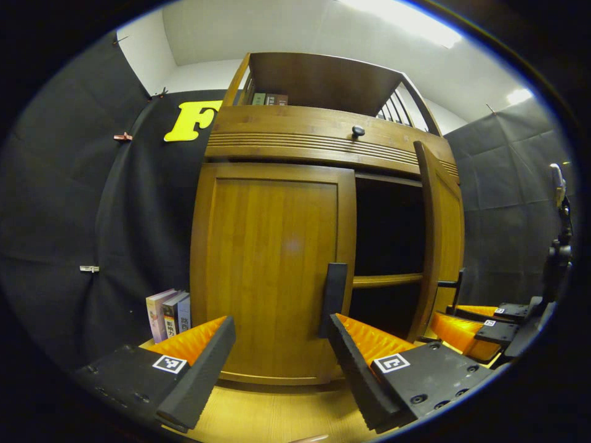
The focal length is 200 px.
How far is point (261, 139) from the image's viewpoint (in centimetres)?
32.1

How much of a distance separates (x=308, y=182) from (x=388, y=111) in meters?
0.730

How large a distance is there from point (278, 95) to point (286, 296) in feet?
2.454

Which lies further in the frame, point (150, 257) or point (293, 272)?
point (150, 257)

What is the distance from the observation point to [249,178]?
306mm

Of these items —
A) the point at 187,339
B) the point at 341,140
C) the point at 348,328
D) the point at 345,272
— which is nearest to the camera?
the point at 187,339

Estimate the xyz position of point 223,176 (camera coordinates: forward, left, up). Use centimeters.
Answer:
(30.2, 11.7, 8.5)

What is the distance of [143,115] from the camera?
69.6 cm

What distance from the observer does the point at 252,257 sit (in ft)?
0.952

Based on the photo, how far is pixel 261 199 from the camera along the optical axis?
0.995 ft

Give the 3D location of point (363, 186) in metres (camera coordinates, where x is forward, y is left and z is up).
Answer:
(0.398, -0.146, 0.084)

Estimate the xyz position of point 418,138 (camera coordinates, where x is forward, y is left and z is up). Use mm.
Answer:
(353, -288, 215)

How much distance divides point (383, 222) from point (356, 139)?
1.417ft

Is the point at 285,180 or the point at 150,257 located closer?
the point at 285,180

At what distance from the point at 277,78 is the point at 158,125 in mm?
661

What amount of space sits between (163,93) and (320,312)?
142.5cm

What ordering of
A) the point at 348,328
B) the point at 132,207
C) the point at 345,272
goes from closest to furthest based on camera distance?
the point at 348,328 → the point at 345,272 → the point at 132,207

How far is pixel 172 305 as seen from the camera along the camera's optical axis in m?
0.375

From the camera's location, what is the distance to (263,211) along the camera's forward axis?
30.1 cm

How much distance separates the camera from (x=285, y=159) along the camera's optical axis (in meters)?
0.322

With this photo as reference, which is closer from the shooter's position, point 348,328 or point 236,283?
point 348,328

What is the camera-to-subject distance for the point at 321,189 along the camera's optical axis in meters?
0.313

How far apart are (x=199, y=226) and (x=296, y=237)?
15.5cm
